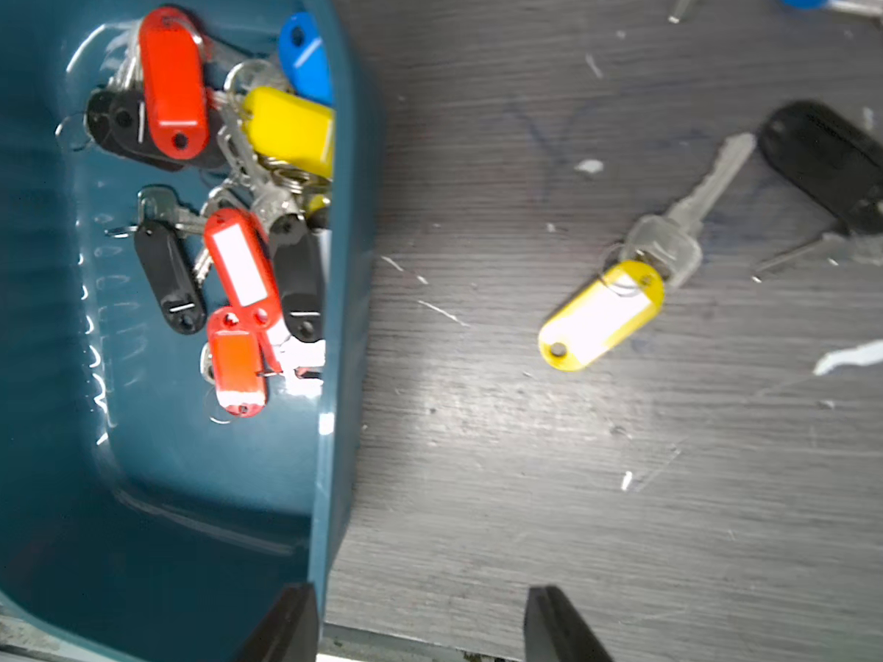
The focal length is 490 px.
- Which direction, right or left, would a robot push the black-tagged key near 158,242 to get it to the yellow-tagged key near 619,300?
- right
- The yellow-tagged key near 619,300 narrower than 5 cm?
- yep
